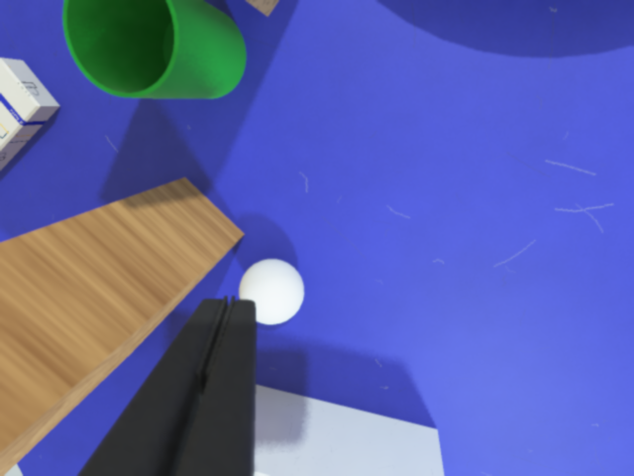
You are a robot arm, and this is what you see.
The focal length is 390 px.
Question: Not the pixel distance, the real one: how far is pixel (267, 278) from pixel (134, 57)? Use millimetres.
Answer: Approx. 86 mm

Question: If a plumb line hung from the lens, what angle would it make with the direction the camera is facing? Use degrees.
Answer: Approx. 21°

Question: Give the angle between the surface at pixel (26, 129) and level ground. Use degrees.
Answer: Approx. 89°

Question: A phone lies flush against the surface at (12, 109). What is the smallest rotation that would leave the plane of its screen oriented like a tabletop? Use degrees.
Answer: Approx. 0°

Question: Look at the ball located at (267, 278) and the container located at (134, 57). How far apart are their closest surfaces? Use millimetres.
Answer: Approx. 64 mm

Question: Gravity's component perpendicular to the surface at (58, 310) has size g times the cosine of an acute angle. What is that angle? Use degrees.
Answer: Approx. 90°

